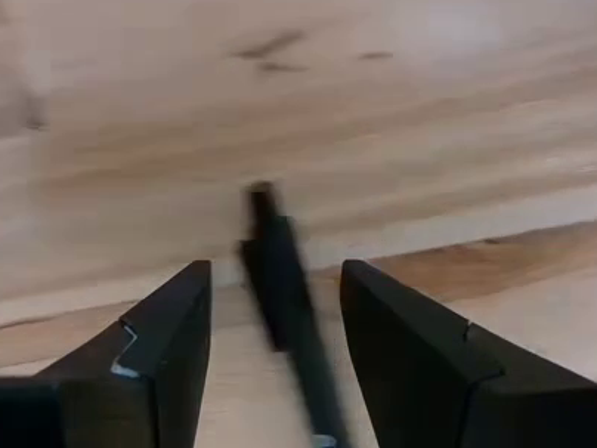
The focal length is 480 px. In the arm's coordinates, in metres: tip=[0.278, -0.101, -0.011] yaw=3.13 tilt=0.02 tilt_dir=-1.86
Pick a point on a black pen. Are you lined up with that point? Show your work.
Black pen: pixel (287, 320)
Spot straight below the gripper: (286, 285)
Offset right in the image ≈ 0.000 m
Offset up in the image ≈ -0.008 m
Image right, in the arm's axes = (cos(yaw), sin(yaw)) = (cos(3.13), sin(3.13)) = (-1.000, 0.012)
Image up, in the arm's axes = (-sin(yaw), cos(yaw)) = (-0.012, -1.000)
Move = offset right × image right + offset up × image up = 0.000 × (-1.000, 0.012) + (-0.008) × (-0.012, -1.000) = (0.000, 0.008) m
New position = tip + move = (0.278, -0.101) + (0.000, 0.008) = (0.278, -0.093) m
Distance to move = √(0.000² + 0.008²) = 0.008 m
Lined up (within 0.02 m)? 0.008 < 0.02, so yes
